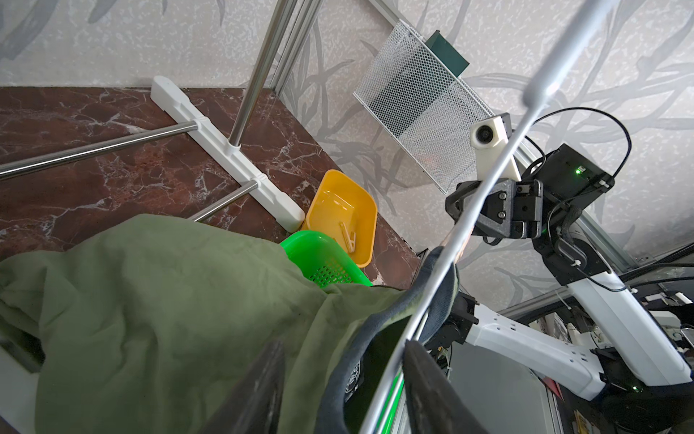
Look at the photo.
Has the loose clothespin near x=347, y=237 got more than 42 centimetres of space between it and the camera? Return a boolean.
True
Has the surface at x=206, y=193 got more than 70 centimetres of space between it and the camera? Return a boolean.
False
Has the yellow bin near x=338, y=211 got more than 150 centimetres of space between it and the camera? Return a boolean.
False
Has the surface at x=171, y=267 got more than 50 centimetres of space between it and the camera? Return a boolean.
False
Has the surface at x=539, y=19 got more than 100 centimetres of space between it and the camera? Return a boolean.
False
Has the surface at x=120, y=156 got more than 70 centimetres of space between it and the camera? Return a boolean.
False
